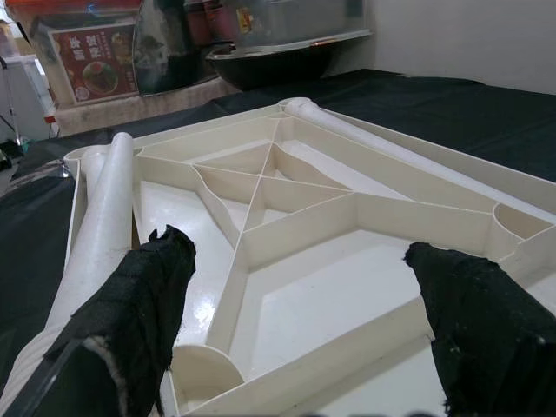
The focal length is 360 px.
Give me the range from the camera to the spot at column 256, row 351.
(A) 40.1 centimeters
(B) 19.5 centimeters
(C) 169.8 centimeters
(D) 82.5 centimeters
(B) 19.5 centimeters
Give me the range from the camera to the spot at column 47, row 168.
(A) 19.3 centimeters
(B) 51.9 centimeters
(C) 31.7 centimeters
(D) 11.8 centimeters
(B) 51.9 centimeters
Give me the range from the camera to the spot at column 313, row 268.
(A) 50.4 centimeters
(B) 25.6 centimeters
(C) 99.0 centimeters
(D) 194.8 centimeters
(B) 25.6 centimeters
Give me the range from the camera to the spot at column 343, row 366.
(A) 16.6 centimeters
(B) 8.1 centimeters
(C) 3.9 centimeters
(A) 16.6 centimeters
